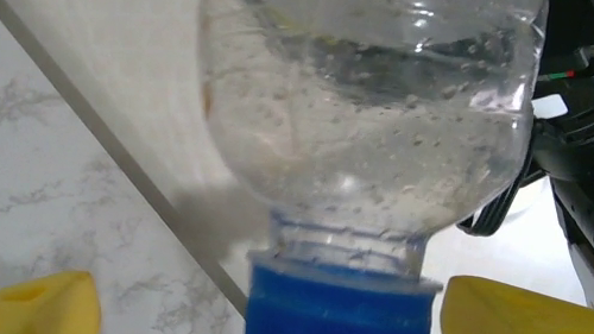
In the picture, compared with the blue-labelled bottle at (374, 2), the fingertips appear lower.
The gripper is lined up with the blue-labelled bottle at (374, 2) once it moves 0.6in to the right and 2.3in up.
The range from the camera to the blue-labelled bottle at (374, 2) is 2.7in.
